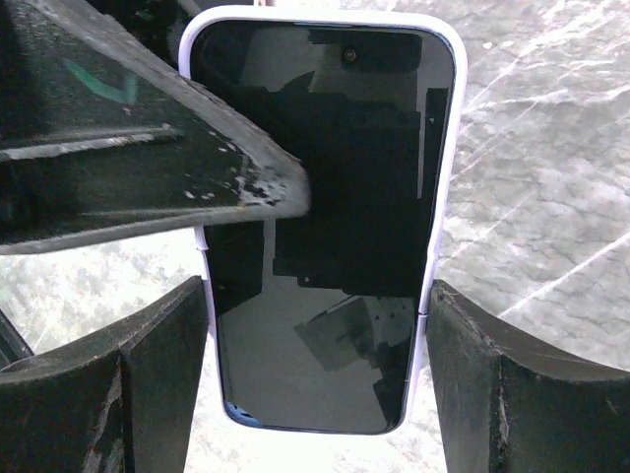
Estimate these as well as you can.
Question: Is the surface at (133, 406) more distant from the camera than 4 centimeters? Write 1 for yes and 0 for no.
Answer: 1

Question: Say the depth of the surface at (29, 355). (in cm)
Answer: 37.3 centimeters.

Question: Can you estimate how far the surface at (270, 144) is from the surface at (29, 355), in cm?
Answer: 37.2 centimeters.

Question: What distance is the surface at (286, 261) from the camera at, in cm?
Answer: 13.3 centimeters.

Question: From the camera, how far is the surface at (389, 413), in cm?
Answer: 15.8 centimeters.

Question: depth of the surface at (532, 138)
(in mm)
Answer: 217 millimeters.

